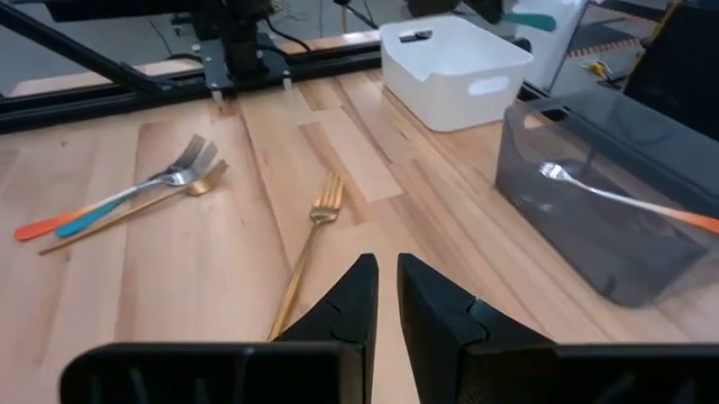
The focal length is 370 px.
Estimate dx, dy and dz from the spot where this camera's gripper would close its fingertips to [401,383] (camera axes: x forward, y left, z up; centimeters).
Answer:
(13.3, -2.0, -10.2)

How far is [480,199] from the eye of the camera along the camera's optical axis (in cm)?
37.6

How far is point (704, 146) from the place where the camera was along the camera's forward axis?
323 mm

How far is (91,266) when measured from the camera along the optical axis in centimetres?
31.8

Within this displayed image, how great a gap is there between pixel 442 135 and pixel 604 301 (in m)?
0.26

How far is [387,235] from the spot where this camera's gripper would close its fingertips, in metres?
0.23

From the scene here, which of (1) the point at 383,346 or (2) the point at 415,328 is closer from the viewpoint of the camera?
(2) the point at 415,328

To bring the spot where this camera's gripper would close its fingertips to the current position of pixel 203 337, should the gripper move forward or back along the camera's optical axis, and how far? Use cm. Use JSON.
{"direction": "forward", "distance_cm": 16.0}

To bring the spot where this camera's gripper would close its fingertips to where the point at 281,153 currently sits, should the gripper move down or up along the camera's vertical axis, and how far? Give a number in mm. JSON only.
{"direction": "up", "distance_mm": 80}

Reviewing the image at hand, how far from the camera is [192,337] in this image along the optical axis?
26.9 centimetres

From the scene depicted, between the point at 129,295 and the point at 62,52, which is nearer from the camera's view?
the point at 129,295

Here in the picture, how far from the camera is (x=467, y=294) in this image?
0.257ft

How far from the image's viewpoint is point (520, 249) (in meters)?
0.33

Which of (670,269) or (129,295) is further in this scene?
(129,295)

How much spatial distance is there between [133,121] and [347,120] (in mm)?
299

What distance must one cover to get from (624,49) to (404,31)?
317.2 cm

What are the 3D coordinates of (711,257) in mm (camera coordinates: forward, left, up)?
(238, -234, -35)

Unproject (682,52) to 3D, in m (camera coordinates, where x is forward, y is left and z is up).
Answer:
(1.779, -1.607, 0.749)

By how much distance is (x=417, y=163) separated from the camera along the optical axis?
42.3 centimetres

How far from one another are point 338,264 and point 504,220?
0.552 feet

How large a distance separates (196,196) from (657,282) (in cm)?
41.0

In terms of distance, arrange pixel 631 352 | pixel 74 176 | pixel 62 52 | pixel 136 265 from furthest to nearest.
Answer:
pixel 62 52 → pixel 74 176 → pixel 136 265 → pixel 631 352

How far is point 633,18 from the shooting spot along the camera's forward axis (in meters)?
3.37

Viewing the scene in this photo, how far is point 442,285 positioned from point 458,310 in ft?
0.04

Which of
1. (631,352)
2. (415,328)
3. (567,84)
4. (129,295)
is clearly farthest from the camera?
(567,84)

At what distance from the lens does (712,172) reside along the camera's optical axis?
1.086 feet

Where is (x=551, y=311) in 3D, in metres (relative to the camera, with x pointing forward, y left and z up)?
(0.280, -0.151, -0.083)
